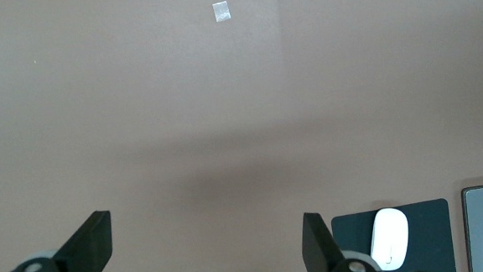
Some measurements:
The depth of the small pale tape square is fifty-three centimetres.
